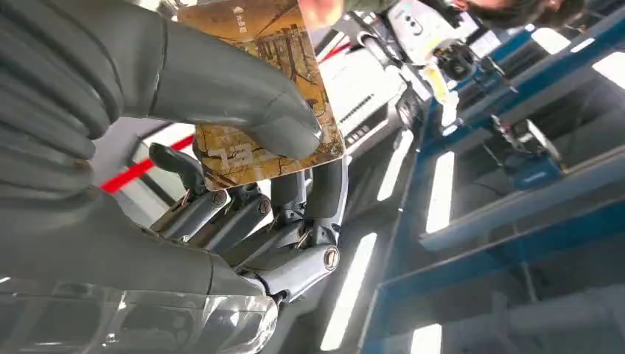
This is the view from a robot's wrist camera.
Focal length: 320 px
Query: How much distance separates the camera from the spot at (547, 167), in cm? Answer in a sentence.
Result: The spot at (547, 167) lies at roughly 183 cm from the camera.
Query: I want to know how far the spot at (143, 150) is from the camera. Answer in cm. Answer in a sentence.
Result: The depth of the spot at (143, 150) is 352 cm.
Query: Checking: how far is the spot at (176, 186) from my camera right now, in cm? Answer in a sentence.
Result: The spot at (176, 186) has a depth from the camera of 358 cm.
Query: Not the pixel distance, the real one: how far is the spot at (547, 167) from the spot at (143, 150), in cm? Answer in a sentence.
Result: The straight-line distance between the spot at (547, 167) and the spot at (143, 150) is 367 cm.
